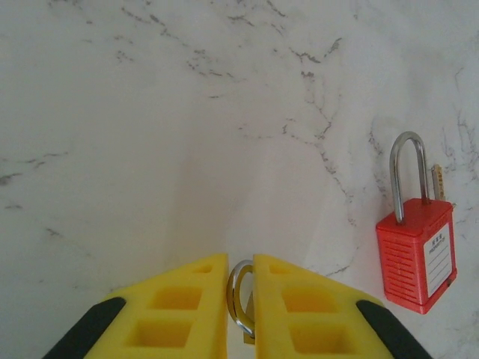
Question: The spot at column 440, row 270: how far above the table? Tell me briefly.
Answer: It's 20 mm up.

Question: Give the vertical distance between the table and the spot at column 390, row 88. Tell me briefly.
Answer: It's 0 mm up.

